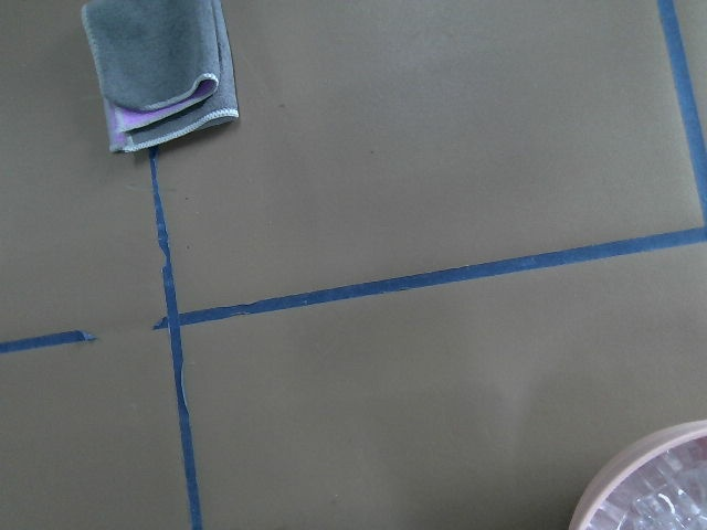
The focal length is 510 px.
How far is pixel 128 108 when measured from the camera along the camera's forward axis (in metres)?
0.424

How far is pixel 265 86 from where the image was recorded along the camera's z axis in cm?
41.3

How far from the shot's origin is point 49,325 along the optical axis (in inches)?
17.54

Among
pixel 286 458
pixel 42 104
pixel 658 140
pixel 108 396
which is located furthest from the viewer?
pixel 42 104

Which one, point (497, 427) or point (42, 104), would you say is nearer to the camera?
point (497, 427)

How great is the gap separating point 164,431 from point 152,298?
10.9cm

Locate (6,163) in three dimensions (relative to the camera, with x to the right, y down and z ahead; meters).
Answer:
(-0.318, -0.091, 0.465)

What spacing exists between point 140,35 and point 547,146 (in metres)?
0.338

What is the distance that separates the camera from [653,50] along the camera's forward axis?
1.155 ft

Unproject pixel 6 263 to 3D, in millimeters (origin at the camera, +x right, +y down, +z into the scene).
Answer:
(-314, 0, 459)

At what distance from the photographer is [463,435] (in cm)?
36.6

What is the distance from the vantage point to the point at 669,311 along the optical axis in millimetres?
342

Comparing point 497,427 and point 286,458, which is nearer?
point 497,427

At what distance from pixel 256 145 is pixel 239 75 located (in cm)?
6.1

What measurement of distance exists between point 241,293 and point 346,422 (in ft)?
0.426

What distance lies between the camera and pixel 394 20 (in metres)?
0.393

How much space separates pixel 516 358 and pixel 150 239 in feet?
1.004

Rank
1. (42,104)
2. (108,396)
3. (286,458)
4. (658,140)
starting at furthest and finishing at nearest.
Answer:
(42,104) > (108,396) > (286,458) > (658,140)

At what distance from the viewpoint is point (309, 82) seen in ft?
1.328

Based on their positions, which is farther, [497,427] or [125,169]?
[125,169]

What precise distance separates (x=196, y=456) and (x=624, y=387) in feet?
1.064

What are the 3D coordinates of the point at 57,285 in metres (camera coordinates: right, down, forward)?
(-0.259, 0.019, 0.446)

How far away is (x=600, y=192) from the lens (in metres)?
0.355
